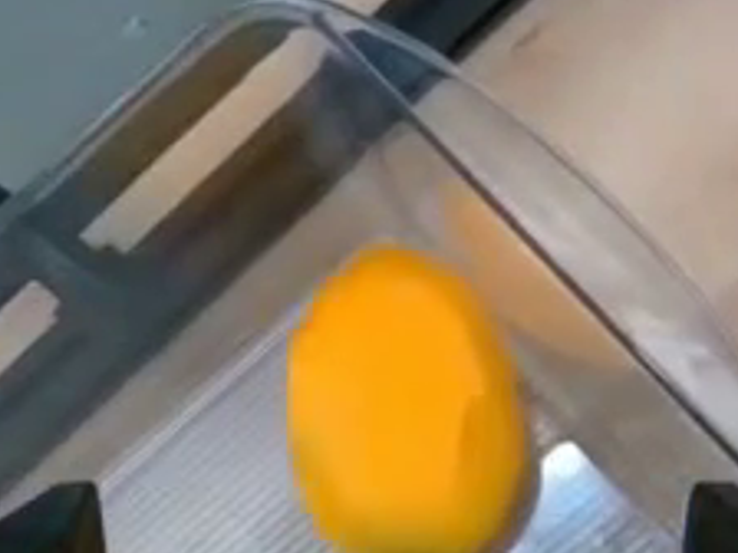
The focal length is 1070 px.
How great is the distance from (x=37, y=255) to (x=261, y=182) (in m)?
0.064

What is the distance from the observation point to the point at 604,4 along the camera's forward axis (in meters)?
0.302

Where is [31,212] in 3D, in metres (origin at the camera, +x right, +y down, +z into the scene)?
(-0.090, -0.017, 0.279)

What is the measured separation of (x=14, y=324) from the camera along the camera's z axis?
291 mm

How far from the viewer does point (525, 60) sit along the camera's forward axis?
0.303 m

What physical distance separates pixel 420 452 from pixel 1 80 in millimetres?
1301

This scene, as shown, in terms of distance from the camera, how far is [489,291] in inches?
11.07

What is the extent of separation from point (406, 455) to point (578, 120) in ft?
0.380

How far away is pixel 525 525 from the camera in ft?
0.882

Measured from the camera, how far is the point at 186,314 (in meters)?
0.302

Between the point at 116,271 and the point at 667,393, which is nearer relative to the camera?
the point at 667,393

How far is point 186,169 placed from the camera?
0.288 metres

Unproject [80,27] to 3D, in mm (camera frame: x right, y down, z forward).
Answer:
(-375, -320, 1381)

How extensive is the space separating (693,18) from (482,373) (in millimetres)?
127

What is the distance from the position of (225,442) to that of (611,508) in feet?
0.343

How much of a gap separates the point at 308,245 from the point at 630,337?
0.458 feet

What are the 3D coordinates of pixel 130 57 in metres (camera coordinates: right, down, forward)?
(-0.303, -0.274, 1.349)

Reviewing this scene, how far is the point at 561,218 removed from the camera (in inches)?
7.36

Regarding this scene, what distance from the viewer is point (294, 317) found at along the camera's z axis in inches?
11.71
